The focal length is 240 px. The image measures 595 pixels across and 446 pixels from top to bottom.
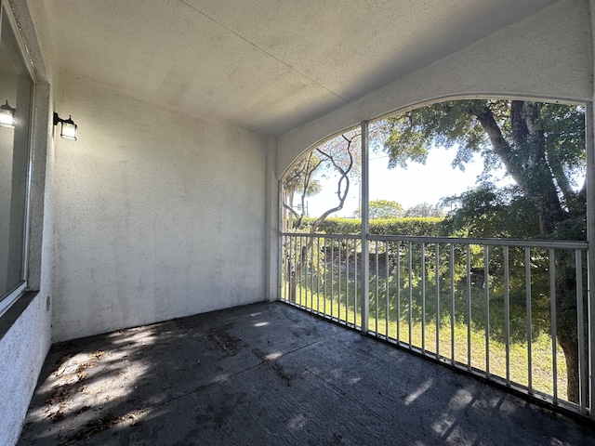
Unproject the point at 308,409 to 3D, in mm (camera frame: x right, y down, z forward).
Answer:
(72, 1251, 1611)

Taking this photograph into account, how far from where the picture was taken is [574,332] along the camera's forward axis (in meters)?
2.15

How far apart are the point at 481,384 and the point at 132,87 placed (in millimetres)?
4410

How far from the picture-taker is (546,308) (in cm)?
230

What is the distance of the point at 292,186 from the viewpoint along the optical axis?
4.54 m

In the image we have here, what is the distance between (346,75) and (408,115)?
3.66ft

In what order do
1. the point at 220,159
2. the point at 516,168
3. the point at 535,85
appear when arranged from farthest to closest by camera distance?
the point at 220,159
the point at 516,168
the point at 535,85

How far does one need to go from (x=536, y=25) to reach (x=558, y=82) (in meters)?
0.47

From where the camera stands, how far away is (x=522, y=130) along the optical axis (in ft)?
7.89

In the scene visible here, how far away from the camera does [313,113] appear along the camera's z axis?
3303mm

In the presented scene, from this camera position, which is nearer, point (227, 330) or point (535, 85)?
point (535, 85)

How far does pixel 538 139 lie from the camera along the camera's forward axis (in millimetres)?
2256

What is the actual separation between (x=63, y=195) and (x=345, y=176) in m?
3.76

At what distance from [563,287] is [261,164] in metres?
3.88

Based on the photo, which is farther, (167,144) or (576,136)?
(167,144)

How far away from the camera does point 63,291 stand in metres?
2.46

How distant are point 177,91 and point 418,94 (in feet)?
8.62

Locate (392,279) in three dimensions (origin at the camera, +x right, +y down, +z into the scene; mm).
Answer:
(1196, 706, 3012)

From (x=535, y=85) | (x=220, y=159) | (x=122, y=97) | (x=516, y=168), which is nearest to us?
(x=535, y=85)

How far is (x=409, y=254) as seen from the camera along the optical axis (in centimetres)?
252

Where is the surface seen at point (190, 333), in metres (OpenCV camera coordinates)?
(-1.23, 1.26, 2.75)

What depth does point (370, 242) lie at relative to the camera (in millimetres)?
2902
